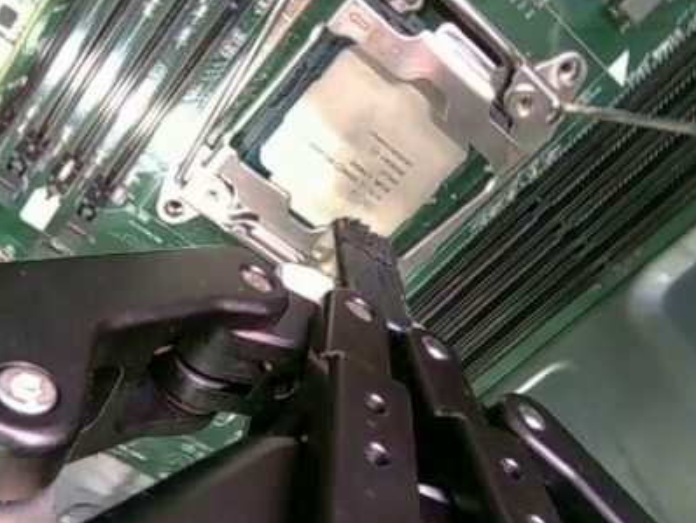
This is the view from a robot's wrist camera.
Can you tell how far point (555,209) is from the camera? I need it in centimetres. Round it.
20

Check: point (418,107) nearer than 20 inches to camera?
yes

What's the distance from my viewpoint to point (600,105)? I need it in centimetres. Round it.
19

